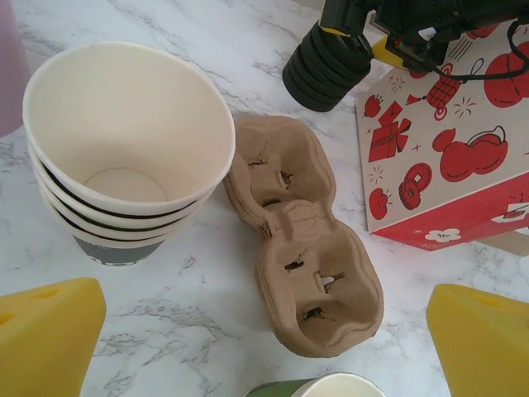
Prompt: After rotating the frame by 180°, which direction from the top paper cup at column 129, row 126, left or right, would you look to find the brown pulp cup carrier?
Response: left

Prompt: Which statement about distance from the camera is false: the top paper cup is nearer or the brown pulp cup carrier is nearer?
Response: the brown pulp cup carrier is nearer

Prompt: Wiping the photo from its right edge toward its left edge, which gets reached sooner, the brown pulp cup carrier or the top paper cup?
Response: the brown pulp cup carrier

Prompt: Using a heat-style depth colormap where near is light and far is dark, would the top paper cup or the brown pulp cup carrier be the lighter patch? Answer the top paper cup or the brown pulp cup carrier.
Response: the top paper cup

